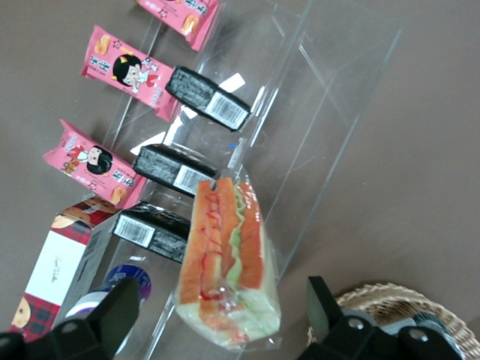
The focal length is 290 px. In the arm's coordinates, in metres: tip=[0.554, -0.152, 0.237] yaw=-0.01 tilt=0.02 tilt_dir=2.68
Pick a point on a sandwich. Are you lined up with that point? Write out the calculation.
Sandwich: at (226, 262)
Where the gripper would land: (225, 279)
Gap right in the image ≈ 0.000 m
Gap up in the image ≈ 0.005 m
Image right, in the arm's axes = (cos(yaw), sin(yaw)) = (cos(-0.01), sin(-0.01)) = (1.000, -0.010)
Image up, in the arm's axes = (-sin(yaw), cos(yaw)) = (0.010, 1.000)
Move = gap right × image right + gap up × image up = 0.000 × (1.000, -0.010) + 0.005 × (0.010, 1.000) = (0.000, 0.005) m
New position = tip + move = (0.554, -0.152) + (0.000, 0.005) = (0.554, -0.147) m
Length of the move = √(0.000² + 0.005²) = 0.005 m
Lined up (within 0.02 m)? 0.005 < 0.02, so yes
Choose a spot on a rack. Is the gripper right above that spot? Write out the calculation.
Rack: at (315, 112)
Where the gripper would land: (225, 279)
Gap right in the image ≈ 0.102 m
Gap up in the image ≈ 0.113 m
Image right, in the arm's axes = (cos(yaw), sin(yaw)) = (cos(-0.01), sin(-0.01)) = (1.000, -0.010)
Image up, in the arm's axes = (-sin(yaw), cos(yaw)) = (0.010, 1.000)
Move = gap right × image right + gap up × image up = 0.102 × (1.000, -0.010) + 0.113 × (0.010, 1.000) = (0.103, 0.112) m
New position = tip + move = (0.554, -0.152) + (0.103, 0.112) = (0.657, -0.040) m
Length of the move = √(0.103² + 0.112²) = 0.152 m
Lined up (within 0.02 m)? 0.152 ≥ 0.02, so no
